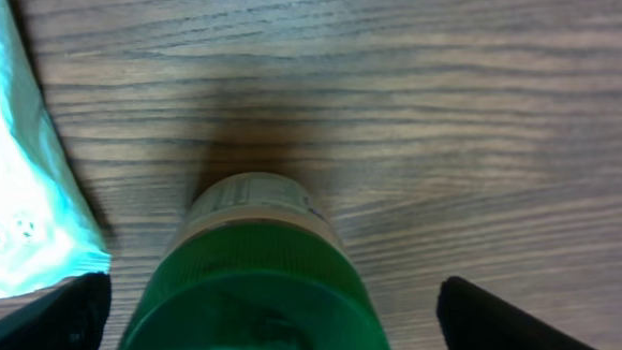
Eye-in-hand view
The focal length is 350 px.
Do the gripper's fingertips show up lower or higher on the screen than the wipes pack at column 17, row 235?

Lower

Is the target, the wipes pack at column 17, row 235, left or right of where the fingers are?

Left

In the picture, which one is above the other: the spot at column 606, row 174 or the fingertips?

The spot at column 606, row 174

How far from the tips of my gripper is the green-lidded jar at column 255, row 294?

3 cm

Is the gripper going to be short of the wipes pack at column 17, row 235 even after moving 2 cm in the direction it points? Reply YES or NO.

YES

